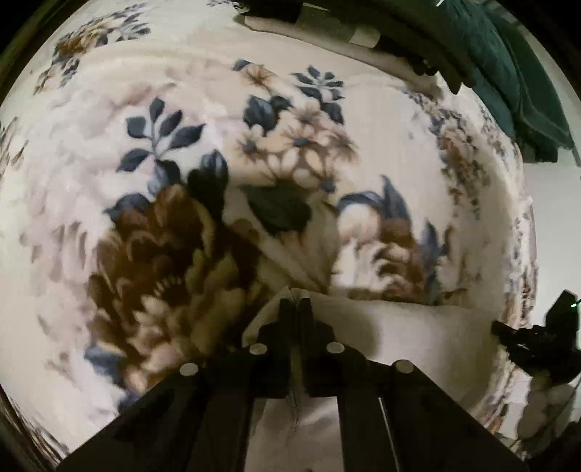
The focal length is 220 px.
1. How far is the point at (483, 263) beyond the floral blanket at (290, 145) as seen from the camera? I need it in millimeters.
85 millimeters
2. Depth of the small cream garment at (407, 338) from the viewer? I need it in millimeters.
152 millimeters
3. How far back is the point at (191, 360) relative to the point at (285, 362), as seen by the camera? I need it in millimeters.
46 millimeters
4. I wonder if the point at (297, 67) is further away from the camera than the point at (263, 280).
yes
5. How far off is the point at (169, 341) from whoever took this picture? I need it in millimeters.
119 millimeters
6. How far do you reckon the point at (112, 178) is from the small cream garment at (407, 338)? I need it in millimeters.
253 millimeters
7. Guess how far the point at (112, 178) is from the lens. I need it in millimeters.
113 millimeters
